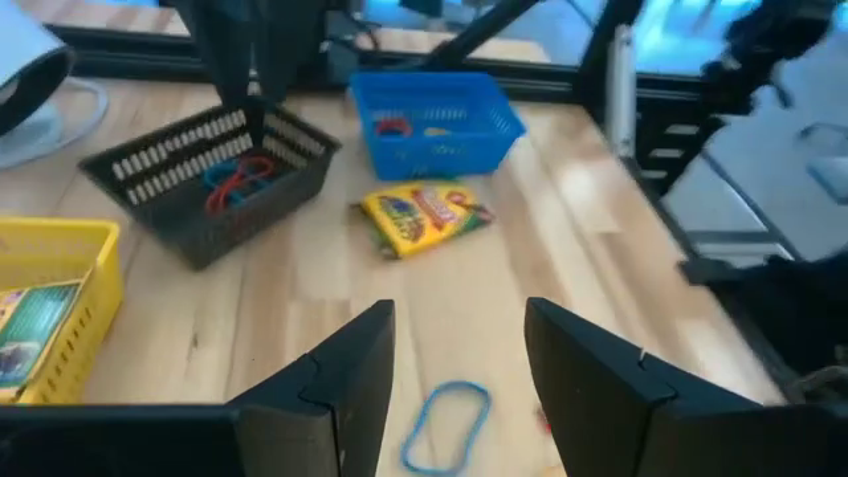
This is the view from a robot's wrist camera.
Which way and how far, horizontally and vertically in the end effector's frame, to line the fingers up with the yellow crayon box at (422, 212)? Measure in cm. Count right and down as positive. [-1.5, 4.9]
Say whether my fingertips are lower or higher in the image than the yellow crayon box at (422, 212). lower
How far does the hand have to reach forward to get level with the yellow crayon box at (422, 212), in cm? 26.9
